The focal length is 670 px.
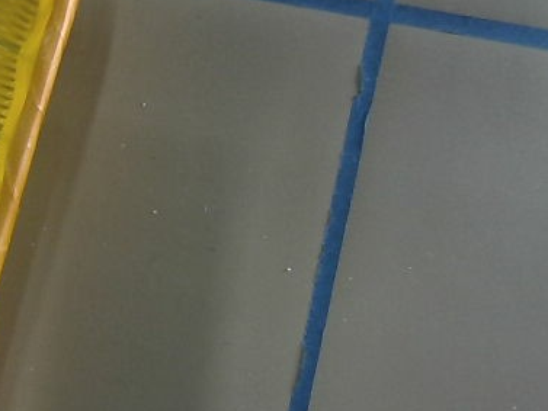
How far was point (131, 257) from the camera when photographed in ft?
1.19

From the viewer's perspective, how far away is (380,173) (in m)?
0.35

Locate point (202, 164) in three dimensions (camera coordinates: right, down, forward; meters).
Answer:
(-0.038, -0.022, 0.356)

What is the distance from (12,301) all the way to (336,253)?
0.18m

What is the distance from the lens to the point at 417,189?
35.4 cm

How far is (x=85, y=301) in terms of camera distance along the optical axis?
0.36m

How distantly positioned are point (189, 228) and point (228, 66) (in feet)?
0.29

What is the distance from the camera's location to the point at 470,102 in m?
0.35

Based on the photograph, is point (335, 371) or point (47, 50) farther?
point (335, 371)

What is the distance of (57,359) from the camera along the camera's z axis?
367 mm

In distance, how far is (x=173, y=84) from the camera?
0.35 metres

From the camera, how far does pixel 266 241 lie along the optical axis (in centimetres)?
35.9

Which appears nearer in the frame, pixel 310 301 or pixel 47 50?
pixel 47 50

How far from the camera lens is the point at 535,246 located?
35.6cm

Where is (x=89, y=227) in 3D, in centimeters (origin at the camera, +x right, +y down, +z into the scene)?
(-10.0, 1.2, 36.0)

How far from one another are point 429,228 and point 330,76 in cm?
9.5

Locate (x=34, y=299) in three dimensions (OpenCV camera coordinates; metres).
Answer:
(-0.131, 0.052, 0.364)

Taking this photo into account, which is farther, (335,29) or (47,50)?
(335,29)

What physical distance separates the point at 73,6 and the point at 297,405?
0.23 m

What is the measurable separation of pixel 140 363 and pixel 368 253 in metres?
0.14
